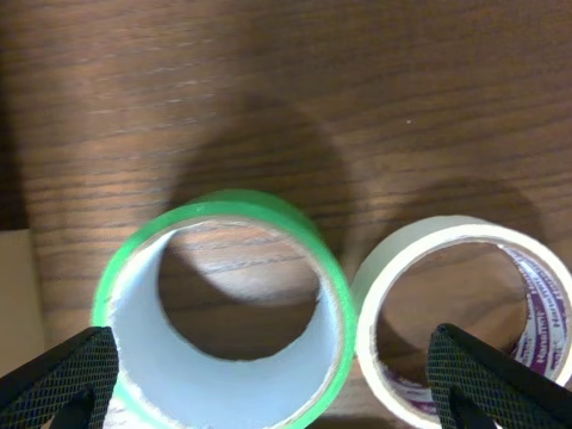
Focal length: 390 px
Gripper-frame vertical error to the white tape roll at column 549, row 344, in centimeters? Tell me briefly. Move 5 centimeters down.
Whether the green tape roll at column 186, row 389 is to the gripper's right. no
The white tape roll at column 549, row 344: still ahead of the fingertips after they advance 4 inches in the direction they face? no
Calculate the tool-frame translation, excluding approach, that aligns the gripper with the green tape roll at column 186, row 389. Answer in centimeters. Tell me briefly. Go 3 centimeters left and 6 centimeters down.
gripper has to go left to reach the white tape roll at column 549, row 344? no
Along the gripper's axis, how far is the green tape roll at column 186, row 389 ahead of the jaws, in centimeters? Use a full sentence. Along the tool axis, the green tape roll at column 186, row 389 sits beyond the tool tip by 4 centimeters.
